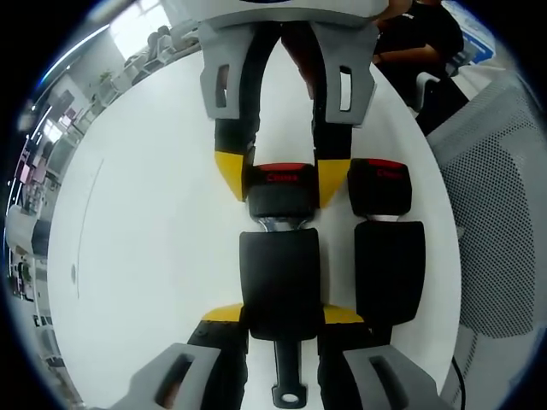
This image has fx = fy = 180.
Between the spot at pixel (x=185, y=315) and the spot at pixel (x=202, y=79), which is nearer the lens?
spot at pixel (x=202, y=79)
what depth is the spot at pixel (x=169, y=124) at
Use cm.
20.6
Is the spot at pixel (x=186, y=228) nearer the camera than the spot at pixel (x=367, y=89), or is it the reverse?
spot at pixel (x=367, y=89)
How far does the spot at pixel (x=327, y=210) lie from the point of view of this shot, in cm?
14.5
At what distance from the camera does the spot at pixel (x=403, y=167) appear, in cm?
11.5
